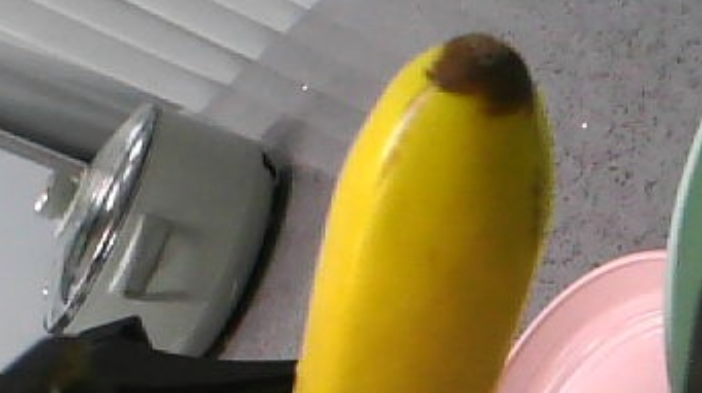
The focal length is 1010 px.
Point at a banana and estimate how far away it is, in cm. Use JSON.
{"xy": [439, 217], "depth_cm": 15.8}
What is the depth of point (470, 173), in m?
0.153
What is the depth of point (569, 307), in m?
0.423
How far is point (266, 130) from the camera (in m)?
1.115
